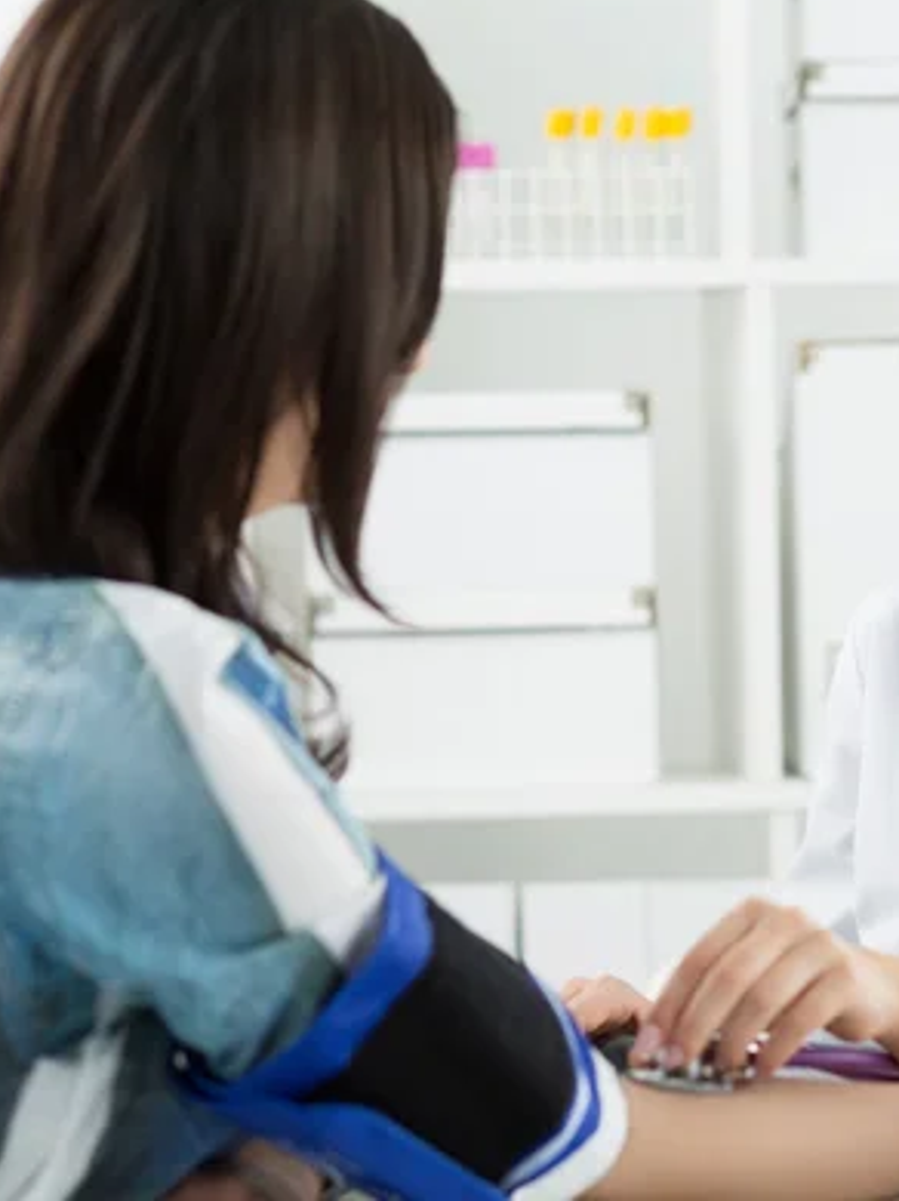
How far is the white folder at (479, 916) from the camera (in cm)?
245.7
